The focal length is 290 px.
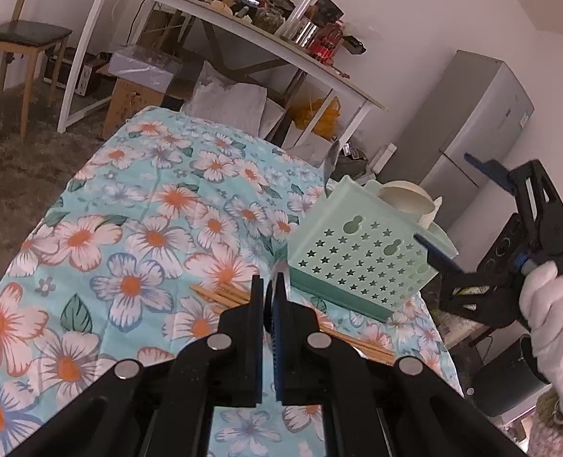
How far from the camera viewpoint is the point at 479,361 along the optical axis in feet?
4.906

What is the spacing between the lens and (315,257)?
319 millimetres

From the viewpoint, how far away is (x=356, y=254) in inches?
12.40

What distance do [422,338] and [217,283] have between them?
32.4cm

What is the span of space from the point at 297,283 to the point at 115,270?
0.659ft

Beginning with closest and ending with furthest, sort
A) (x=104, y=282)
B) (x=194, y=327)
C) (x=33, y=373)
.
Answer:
(x=33, y=373) < (x=104, y=282) < (x=194, y=327)

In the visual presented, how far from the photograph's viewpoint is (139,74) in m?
0.973

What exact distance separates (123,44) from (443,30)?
257.8 cm

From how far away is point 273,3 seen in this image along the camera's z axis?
150.1cm

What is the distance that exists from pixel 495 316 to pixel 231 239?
28.6 centimetres

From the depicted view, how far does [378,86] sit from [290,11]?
924mm

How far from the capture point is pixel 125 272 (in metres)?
0.209

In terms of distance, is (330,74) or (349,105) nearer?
(330,74)

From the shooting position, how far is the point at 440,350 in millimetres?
391

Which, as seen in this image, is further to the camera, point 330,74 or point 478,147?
point 478,147

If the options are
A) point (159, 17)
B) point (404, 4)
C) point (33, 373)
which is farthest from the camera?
point (404, 4)

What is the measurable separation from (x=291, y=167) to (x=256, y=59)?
1669mm

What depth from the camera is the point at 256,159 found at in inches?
18.88

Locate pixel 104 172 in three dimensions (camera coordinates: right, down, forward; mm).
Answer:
(-204, -64, 290)

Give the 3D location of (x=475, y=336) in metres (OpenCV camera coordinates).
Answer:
(1.332, 0.751, 1.585)

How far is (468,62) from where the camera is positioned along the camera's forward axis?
1.668 metres

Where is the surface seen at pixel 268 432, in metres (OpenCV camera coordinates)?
(-0.007, 0.152, 0.179)

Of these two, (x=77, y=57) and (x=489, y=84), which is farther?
(x=489, y=84)
